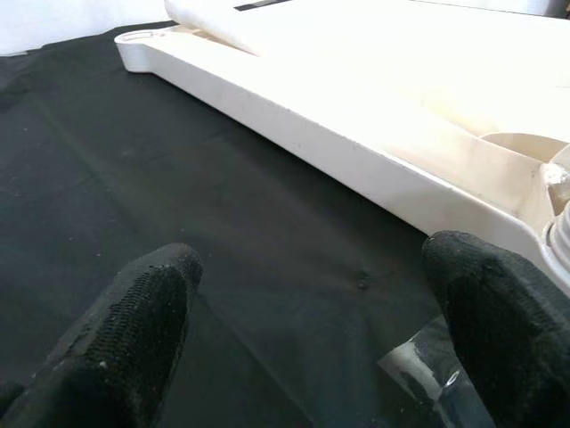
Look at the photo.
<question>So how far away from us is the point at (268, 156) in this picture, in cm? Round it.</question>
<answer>about 26 cm</answer>
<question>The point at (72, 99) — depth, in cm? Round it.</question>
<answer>about 36 cm</answer>
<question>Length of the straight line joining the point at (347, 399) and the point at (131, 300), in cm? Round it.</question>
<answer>about 10 cm</answer>
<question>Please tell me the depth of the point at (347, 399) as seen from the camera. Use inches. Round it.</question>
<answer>about 5 in</answer>
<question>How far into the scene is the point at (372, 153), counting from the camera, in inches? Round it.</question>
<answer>about 8 in</answer>
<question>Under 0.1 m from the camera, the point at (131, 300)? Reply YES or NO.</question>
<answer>YES</answer>
